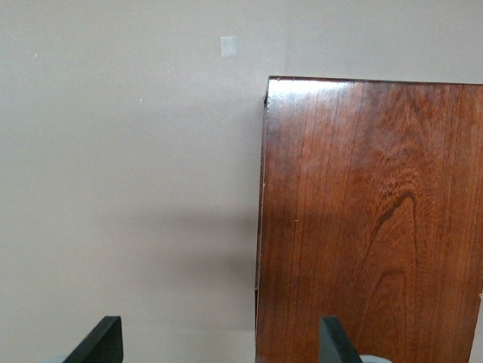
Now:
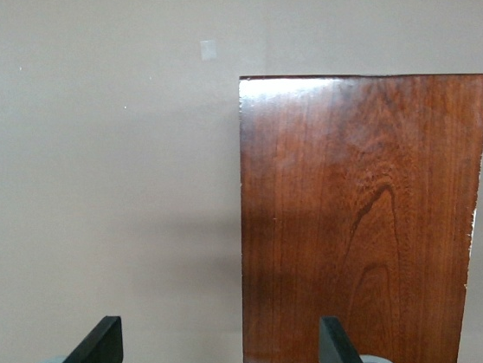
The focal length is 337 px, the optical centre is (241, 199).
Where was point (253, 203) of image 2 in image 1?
[275, 204]
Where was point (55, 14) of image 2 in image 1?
[74, 1]
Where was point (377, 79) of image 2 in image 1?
[407, 85]
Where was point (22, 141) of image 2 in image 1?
[33, 129]
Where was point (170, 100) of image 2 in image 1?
[187, 95]
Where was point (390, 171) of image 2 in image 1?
[414, 178]
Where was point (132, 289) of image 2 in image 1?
[138, 284]
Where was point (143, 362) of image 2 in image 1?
[146, 357]
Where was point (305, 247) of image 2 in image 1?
[324, 250]
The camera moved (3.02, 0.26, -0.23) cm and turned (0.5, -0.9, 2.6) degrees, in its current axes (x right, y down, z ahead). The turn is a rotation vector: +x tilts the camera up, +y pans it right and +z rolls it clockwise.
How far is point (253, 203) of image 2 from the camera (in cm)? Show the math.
In image 1: (275, 204)
Lens distortion: small
Without the rotation = (275, 204) rotated by (-0.5, 0.9, -2.6) degrees = (281, 205)
Disparity in x = 281 - 253 = 28 px
Pixels from centre = 281 - 241 = 40 px
Depth = (focal length × move right - pixels from centre × move ahead) / disparity = (337 × 3.02 - 40 × (-0.23)) / 28 = (1017.74 - (-9.2)) / 28 = 1026.94 / 28 = 36.7 cm
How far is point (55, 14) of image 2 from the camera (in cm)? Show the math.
In image 1: (74, 1)
Lens distortion: small
Without the rotation = (74, 1) rotated by (-0.5, 0.9, -2.6) degrees = (73, 14)
Disparity in x = 73 - 55 = 18 px
Pixels from centre = 73 - 241 = -168 px
Depth = (focal length × move right - pixels from centre × move ahead) / disparity = (337 × 3.02 - (-168) × (-0.23)) / 18 = (1017.74 - 38.64) / 18 = 979.1 / 18 = 54.4 cm
